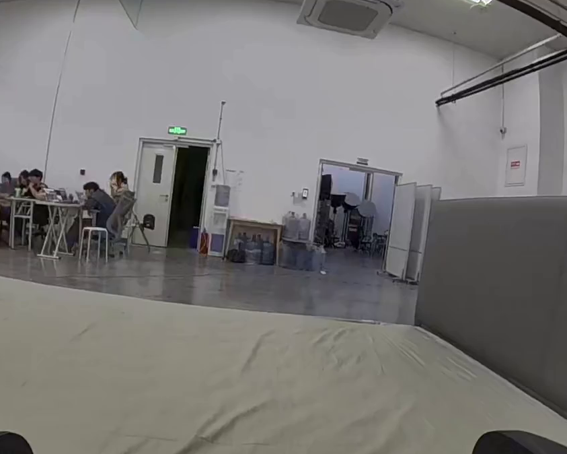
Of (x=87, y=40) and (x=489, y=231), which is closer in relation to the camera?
(x=489, y=231)

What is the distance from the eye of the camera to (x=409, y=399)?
758 millimetres

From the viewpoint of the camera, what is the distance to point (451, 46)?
26.003ft

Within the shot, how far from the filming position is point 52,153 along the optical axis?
6.876 meters

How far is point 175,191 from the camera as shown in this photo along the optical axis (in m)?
7.440

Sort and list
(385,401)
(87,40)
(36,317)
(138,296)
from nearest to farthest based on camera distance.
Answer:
(385,401) < (36,317) < (138,296) < (87,40)

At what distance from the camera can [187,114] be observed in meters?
7.278

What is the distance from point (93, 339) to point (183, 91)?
724.7cm

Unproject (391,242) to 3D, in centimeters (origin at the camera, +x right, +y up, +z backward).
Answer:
(218.9, -29.9, -759.9)

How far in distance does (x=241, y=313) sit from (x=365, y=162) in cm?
697.4

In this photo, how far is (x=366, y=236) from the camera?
8.647 metres

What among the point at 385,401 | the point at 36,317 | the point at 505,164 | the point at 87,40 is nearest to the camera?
the point at 385,401

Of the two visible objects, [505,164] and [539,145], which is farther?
[505,164]

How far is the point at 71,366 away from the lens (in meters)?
0.666

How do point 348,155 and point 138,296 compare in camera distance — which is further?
point 348,155

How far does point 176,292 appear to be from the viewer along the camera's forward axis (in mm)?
4130

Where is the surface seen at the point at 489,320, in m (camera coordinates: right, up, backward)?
(0.619, -0.264, -1.016)

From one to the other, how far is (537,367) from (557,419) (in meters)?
0.160

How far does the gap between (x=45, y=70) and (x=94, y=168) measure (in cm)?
257.7

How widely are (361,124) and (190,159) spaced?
3586 millimetres

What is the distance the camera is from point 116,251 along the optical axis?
5668mm

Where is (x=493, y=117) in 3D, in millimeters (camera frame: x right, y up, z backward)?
(5041, 2670, -8161)

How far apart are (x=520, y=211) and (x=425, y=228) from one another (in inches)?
244.67
